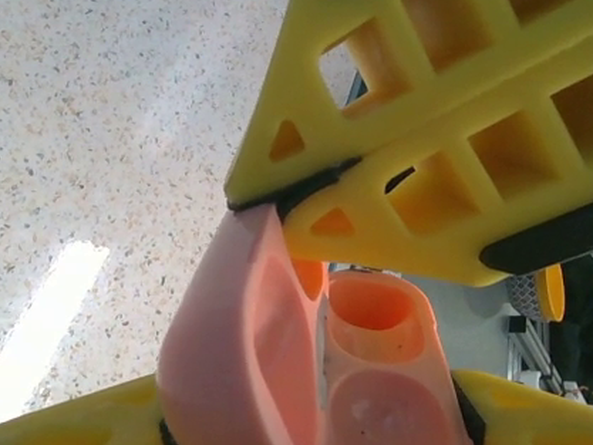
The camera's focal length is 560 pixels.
How much further from the lens than the spot at pixel column 428, row 19 is the spot at pixel column 165, row 201 in inches?

Around 10.2 inches.

How much further from the lens than the spot at pixel column 508, row 81 is the spot at pixel column 41, row 33 in inches?

Around 8.2 inches.

Guess how far the salmon-pink charging case near column 380, row 422 is from the lens. Answer in inches.

Around 2.9 inches.

depth of the spot at pixel column 305, row 191
Answer in inches.

Around 3.1 inches.

Estimate the camera's range to the spot at pixel column 287, row 357. Answer in inches.

Around 2.7 inches.

Quick sanity check: the spot at pixel column 346, row 245 more than 1.9 inches out from the camera? (yes/no)

Yes.

